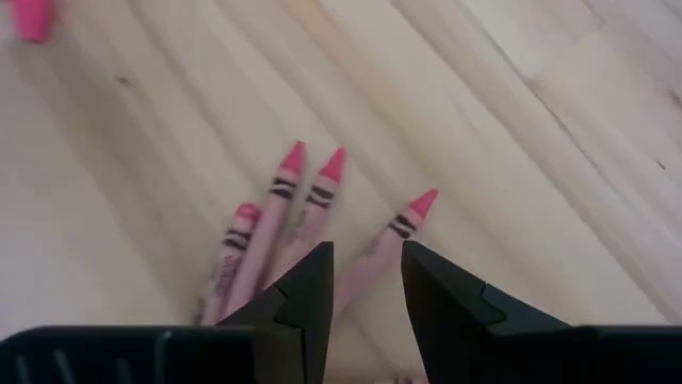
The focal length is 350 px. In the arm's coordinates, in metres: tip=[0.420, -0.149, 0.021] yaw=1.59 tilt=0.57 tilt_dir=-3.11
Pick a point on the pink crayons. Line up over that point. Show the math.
Pink crayons: pixel (319, 208)
Going straight down, the gripper lands at: (368, 255)
Gap right in the picture: about -0.019 m
Gap up in the picture: about 0.017 m
Picture right, in the arm's axes = (cos(yaw), sin(yaw)) = (cos(1.59), sin(1.59)) = (-0.019, 1.000)
Picture up, in the arm's axes = (-sin(yaw), cos(yaw)) = (-1.000, -0.019)
Move = gap right * picture right + gap up * picture up = -0.019 * (-0.019, 1.000) + 0.017 * (-1.000, -0.019) = (-0.017, -0.019) m
Target = tip + move = (0.420, -0.149) + (-0.017, -0.019) = (0.403, -0.168) m
Length of the move = sqrt((-0.017)^2 + (-0.019)^2) = 0.025 m
Lined up before the move (within 0.02 m)? 0.025 >= 0.02, so no
